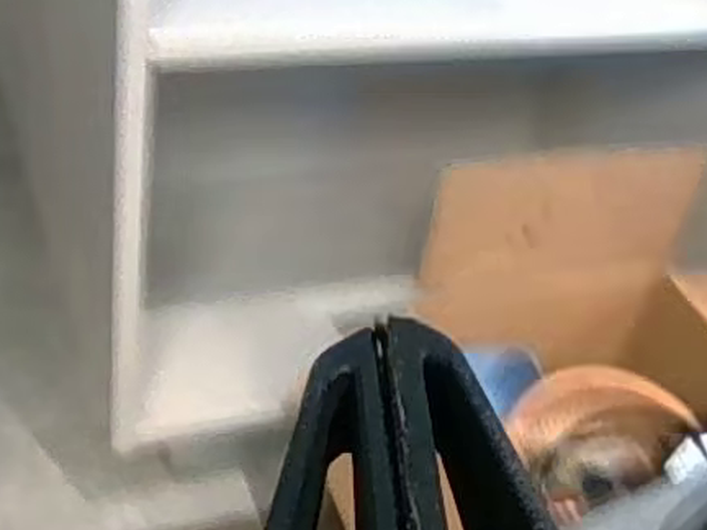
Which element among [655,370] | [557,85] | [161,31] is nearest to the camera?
[161,31]

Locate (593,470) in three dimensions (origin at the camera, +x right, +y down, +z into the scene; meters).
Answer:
(0.197, 0.171, 0.865)

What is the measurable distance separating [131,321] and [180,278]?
253 mm

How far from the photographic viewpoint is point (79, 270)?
2.983 feet

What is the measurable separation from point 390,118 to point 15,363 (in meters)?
0.490

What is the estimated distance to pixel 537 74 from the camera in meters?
1.233

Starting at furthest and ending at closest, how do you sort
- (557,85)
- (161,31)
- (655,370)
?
(557,85) > (655,370) > (161,31)

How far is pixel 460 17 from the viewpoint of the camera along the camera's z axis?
29.24 inches

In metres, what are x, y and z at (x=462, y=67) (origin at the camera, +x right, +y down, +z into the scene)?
(0.116, -0.213, 1.193)

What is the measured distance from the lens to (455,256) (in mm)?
857

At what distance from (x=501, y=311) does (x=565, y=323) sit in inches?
3.14

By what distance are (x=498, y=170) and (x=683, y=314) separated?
10.10 inches

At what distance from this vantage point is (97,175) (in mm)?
767

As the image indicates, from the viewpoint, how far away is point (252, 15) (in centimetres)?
69.1

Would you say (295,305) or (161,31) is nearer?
(161,31)

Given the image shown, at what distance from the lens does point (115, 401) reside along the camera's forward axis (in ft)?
2.684

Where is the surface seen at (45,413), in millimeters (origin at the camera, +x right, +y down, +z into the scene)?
(-307, 146, 1015)

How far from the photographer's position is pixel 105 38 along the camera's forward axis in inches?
26.67

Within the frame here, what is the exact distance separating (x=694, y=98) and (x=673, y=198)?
16.8cm

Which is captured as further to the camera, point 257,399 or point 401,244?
point 401,244

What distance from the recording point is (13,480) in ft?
3.096

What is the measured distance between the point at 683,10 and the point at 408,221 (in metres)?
0.408
